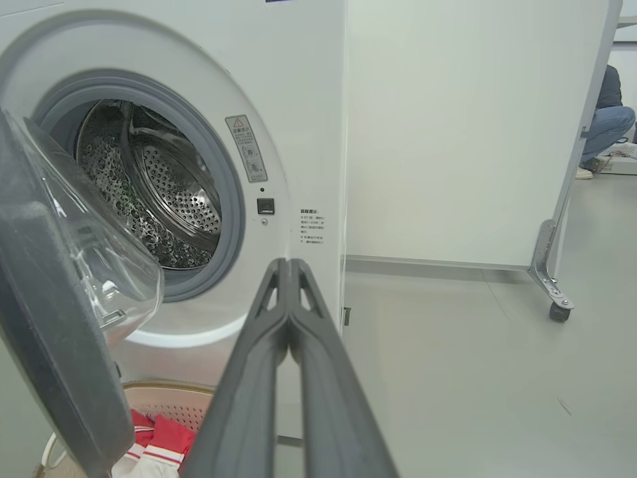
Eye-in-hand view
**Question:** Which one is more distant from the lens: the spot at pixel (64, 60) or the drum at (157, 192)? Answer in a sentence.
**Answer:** In terms of distance to the camera, between the spot at pixel (64, 60) and the drum at (157, 192) the larger belongs to the drum at (157, 192).

